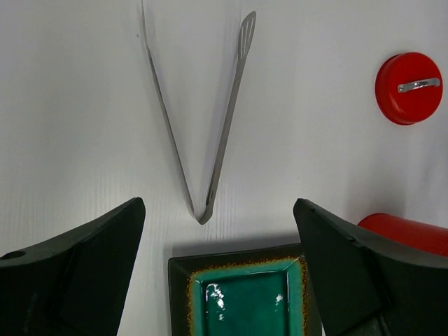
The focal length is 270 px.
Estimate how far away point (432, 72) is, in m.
0.407
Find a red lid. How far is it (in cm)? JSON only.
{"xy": [408, 84], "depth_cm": 39.3}
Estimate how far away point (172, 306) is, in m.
0.331
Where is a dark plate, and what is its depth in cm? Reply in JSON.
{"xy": [255, 292], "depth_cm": 37.1}
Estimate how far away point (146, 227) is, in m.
0.345
